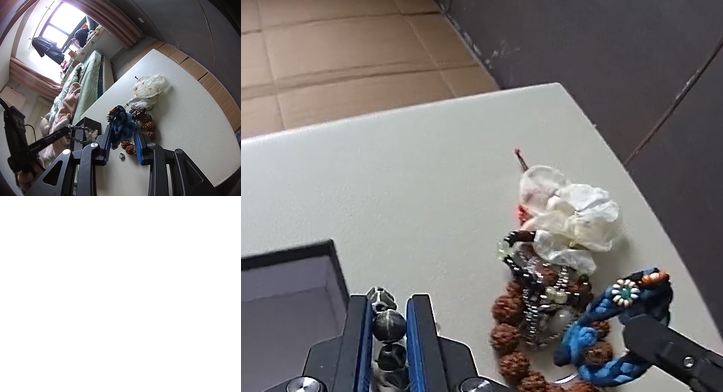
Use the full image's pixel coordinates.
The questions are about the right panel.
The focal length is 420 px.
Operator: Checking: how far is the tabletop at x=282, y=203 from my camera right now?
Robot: The tabletop at x=282, y=203 appears at a camera distance of 247mm.
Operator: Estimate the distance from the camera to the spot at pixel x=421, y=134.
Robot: The camera is separated from the spot at pixel x=421, y=134 by 316mm.
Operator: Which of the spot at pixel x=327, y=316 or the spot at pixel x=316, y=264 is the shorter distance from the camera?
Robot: In the comparison between the spot at pixel x=327, y=316 and the spot at pixel x=316, y=264, the closer to the camera is the spot at pixel x=316, y=264.
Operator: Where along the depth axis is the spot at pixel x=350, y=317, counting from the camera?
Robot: Measured from the camera, the spot at pixel x=350, y=317 is 103mm away.
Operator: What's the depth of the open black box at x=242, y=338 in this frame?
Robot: From the lens, the open black box at x=242, y=338 is about 191mm away.
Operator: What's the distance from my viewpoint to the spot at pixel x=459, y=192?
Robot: The estimated depth of the spot at pixel x=459, y=192 from the camera is 297mm.
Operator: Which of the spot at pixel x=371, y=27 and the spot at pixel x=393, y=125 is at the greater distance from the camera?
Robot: Of the spot at pixel x=371, y=27 and the spot at pixel x=393, y=125, the one farther from the camera is the spot at pixel x=371, y=27.
